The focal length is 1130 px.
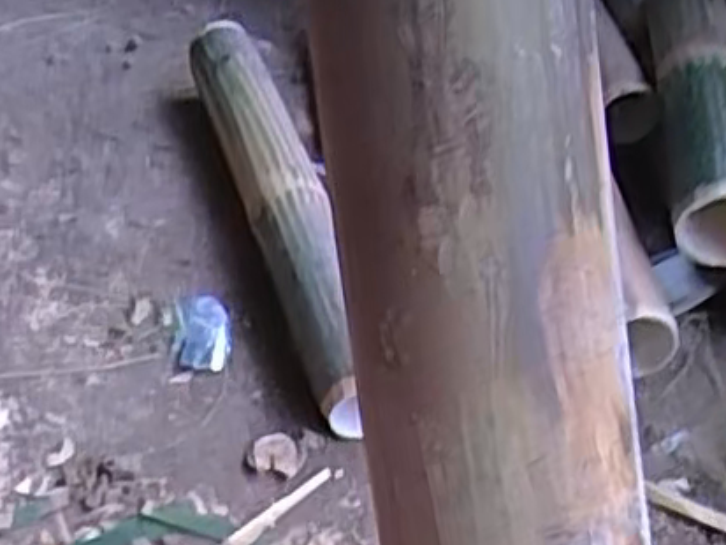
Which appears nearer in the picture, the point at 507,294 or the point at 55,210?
the point at 507,294

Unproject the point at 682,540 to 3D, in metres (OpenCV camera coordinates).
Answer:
(0.222, 0.186, 0.797)

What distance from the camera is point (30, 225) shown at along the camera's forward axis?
103.6 centimetres

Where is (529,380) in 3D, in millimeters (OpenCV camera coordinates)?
(37, 24, 254)

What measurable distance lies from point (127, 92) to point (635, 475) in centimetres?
104.9

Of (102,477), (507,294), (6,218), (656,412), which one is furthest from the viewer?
(6,218)

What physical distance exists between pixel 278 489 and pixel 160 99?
20.88 inches

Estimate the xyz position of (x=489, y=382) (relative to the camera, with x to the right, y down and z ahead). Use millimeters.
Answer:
(28, 24, 253)

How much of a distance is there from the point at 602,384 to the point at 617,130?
94.0cm

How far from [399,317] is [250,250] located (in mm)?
737

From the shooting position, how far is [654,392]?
3.038 feet

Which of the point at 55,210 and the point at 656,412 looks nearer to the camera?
the point at 656,412

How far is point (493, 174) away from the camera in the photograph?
0.248 m

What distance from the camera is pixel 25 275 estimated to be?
3.197ft

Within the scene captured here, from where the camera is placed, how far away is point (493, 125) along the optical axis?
0.248m

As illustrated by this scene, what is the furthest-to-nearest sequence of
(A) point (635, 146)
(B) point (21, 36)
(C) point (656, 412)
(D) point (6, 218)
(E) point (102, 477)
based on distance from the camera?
(B) point (21, 36)
(A) point (635, 146)
(D) point (6, 218)
(C) point (656, 412)
(E) point (102, 477)

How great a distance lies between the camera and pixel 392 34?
0.251 meters

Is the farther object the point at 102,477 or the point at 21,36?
the point at 21,36

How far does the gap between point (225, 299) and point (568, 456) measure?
2.388ft

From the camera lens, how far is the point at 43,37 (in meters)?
1.387

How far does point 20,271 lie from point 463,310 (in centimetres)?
79.1

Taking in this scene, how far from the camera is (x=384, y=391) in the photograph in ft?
0.873

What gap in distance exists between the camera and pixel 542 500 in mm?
256
